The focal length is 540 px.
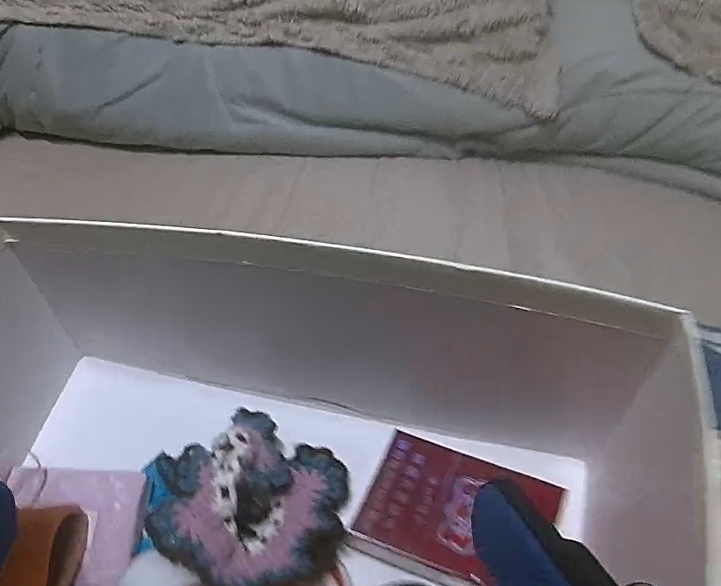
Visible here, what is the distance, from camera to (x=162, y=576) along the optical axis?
175mm

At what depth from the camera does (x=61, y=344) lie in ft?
0.92

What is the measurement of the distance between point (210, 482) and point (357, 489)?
74 mm

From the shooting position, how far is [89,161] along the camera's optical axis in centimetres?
49.8

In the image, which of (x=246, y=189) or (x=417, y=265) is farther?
(x=246, y=189)

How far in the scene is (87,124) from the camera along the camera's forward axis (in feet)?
1.61

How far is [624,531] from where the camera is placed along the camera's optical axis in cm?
18.5

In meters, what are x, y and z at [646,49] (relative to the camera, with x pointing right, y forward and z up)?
(0.299, 0.453, 0.242)

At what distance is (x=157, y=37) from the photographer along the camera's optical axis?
0.48 metres

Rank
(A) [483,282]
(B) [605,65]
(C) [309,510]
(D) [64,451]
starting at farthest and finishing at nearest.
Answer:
(B) [605,65]
(D) [64,451]
(C) [309,510]
(A) [483,282]

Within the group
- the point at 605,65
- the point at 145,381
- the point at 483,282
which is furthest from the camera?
the point at 605,65

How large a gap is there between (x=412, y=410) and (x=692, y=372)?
135 millimetres

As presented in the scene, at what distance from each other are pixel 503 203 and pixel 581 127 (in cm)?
12.2

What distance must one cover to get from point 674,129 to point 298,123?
370 millimetres

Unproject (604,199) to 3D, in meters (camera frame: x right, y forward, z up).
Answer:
(0.227, 0.458, 0.086)

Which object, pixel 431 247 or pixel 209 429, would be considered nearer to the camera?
pixel 209 429

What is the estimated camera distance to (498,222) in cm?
43.0

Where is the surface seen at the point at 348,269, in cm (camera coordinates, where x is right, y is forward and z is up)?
(-0.4, 19.9, 0.8)

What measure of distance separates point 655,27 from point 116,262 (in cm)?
55.0

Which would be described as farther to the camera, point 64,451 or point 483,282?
point 64,451

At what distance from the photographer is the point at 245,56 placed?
47.7 centimetres

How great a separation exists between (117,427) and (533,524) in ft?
0.80

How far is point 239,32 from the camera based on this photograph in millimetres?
474
